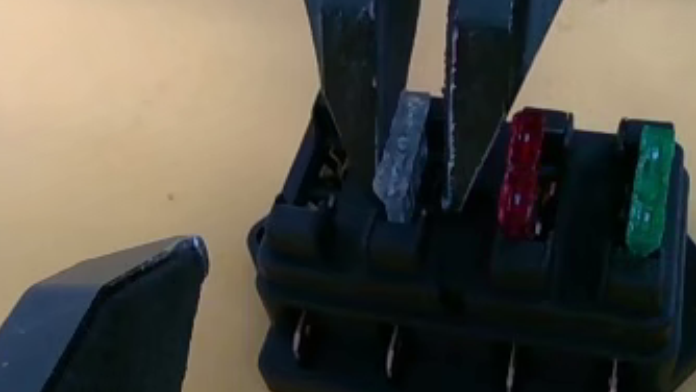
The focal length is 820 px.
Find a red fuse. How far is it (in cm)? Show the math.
Location: (522, 184)
Edges: (517, 239), (525, 112)
Apparent size = √((525 − 517)² + (239 − 112)²) = 127 px
Real size ≈ 1.8 cm
Distance = focal length × real size / apparent size = 820 × 1.8 / 127 = 11.6 cm
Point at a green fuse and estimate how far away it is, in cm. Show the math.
Location: (647, 219)
Edges: (641, 257), (660, 125)
Apparent size = √((660 − 641)² + (257 − 125)²) = 133 px
Real size ≈ 1.9 cm
Distance = focal length × real size / apparent size = 820 × 1.9 / 133 = 11.7 cm
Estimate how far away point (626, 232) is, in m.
0.11
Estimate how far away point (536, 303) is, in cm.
11.2
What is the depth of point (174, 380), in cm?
9.7
